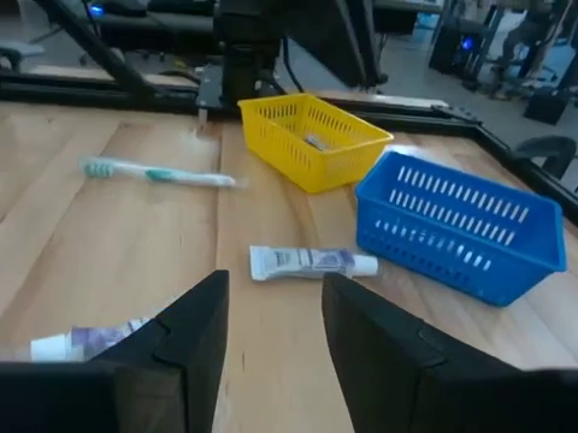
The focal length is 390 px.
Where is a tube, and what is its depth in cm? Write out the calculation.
Location: (276, 262)
Endpoints: (251, 263), (377, 263)
Apparent size = 377 - 251 = 126 px
Actual size ≈ 9.9 cm
Distance = focal length * actual size / apparent size = 390 * 9.9 / 126 = 30.6 cm
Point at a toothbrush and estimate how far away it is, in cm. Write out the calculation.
Location: (99, 167)
Endpoints: (82, 166), (234, 178)
Apparent size = sqrt((234 - 82)^2 + (178 - 166)^2) = 152 px
Actual size ≈ 15.6 cm
Distance = focal length * actual size / apparent size = 390 * 15.6 / 152 = 40.0 cm
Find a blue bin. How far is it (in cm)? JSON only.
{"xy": [495, 264], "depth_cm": 28.2}
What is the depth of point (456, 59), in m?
4.230
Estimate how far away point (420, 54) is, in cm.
508.8
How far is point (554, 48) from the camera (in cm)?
361.6
